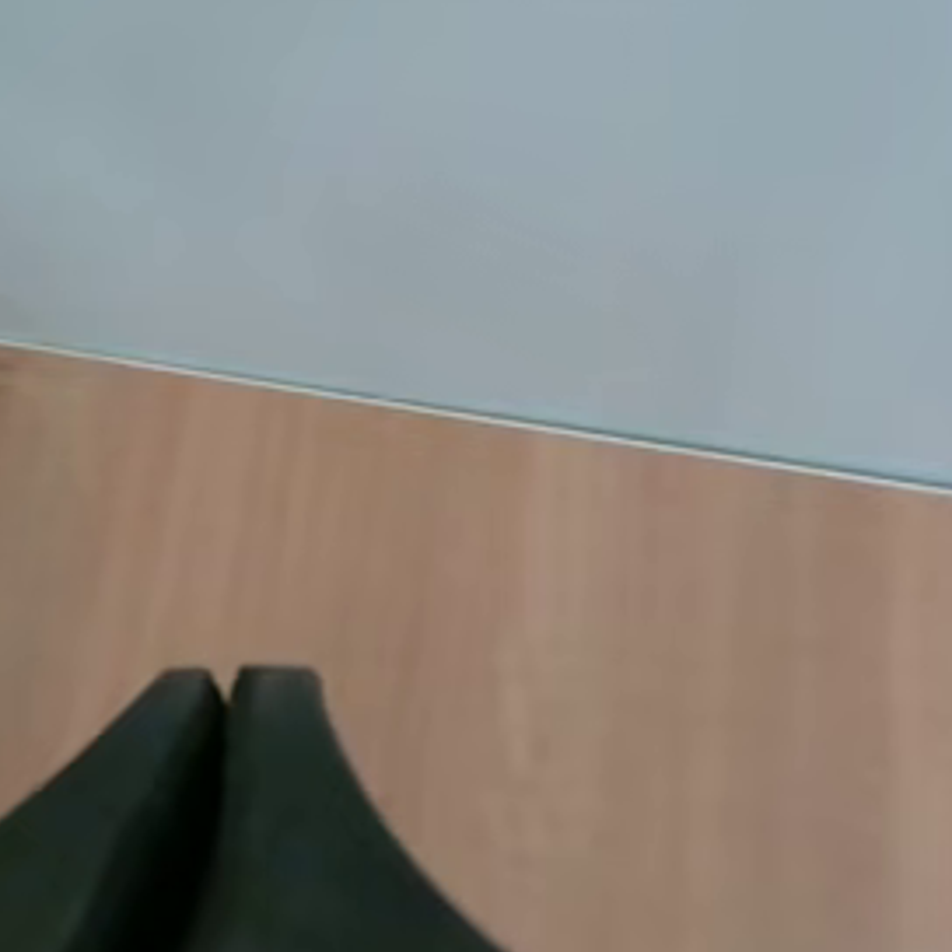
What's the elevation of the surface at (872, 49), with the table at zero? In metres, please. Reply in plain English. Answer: It's 0.137 m up.
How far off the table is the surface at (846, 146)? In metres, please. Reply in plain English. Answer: Its height is 0.115 m.
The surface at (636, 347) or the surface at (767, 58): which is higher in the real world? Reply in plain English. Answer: The surface at (767, 58) is higher.
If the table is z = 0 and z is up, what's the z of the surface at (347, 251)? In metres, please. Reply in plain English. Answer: Its height is 0.062 m.
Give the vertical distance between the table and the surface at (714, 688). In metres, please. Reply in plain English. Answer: It's 0.000 m up.
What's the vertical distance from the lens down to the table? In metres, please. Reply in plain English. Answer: The camera is at 0.287 m.
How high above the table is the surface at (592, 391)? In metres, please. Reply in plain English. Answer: Its height is 0.019 m.
